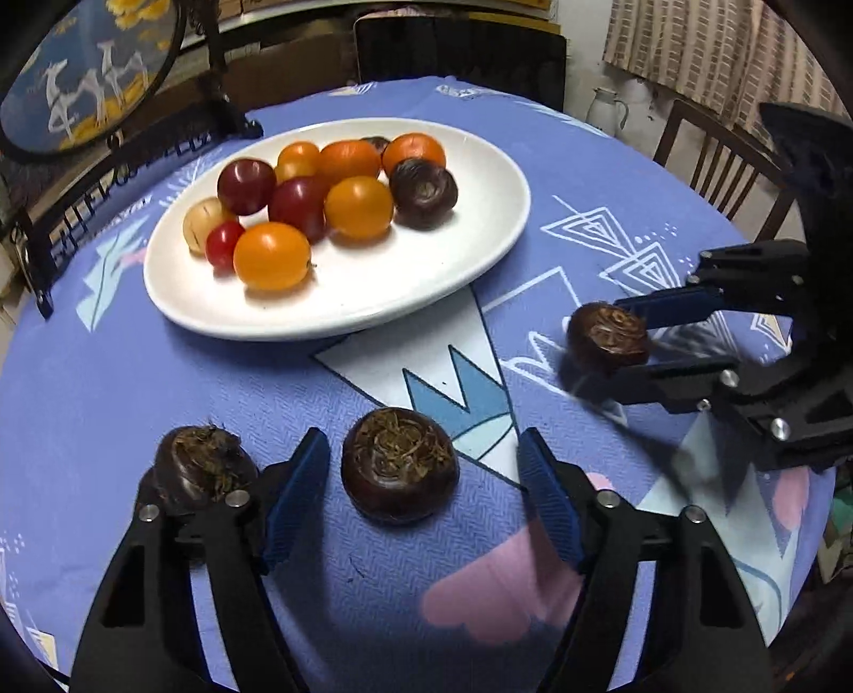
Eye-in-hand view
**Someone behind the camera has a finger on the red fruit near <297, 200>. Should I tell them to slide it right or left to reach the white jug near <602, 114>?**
right

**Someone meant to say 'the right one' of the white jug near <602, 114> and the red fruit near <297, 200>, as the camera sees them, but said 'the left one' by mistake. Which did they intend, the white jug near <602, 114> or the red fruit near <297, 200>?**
the white jug

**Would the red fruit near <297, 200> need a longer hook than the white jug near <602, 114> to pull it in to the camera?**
no

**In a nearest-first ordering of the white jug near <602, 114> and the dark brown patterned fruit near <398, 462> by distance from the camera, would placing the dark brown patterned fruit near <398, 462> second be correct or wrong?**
wrong

